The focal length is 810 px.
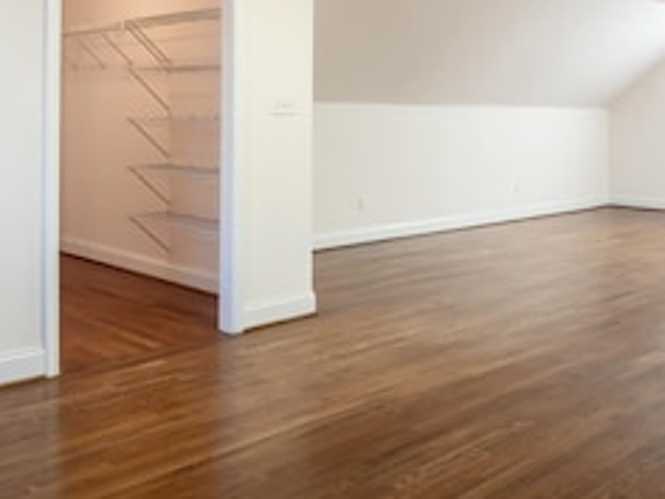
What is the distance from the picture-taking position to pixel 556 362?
13.7 ft

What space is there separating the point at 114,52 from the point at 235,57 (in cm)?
252

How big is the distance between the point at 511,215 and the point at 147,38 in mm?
4598

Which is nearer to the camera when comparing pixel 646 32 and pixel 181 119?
pixel 181 119

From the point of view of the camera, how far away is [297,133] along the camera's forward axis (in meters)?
4.91

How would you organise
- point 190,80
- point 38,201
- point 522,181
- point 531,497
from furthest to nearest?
point 522,181 → point 190,80 → point 38,201 → point 531,497

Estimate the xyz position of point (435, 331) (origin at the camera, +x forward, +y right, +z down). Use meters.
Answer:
(4.79, 0.61, 0.45)

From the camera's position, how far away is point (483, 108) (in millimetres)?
8564

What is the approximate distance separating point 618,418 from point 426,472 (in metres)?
0.94

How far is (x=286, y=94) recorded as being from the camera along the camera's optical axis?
15.7 ft

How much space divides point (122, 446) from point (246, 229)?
1688 mm

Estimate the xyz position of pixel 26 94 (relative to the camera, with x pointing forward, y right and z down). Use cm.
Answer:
(389, -141, -75)

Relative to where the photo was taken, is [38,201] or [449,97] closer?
[38,201]

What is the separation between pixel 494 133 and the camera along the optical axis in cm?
872

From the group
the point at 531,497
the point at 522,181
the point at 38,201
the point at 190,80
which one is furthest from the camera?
the point at 522,181

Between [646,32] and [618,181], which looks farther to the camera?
[618,181]

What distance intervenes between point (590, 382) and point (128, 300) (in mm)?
3165

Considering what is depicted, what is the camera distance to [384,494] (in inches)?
113

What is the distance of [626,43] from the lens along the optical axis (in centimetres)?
855

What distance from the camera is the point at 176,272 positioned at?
6.21 metres

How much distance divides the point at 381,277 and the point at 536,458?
323cm

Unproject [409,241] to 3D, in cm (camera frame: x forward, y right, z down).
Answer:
(781, 77, -11)

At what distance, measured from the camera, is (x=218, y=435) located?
3403mm
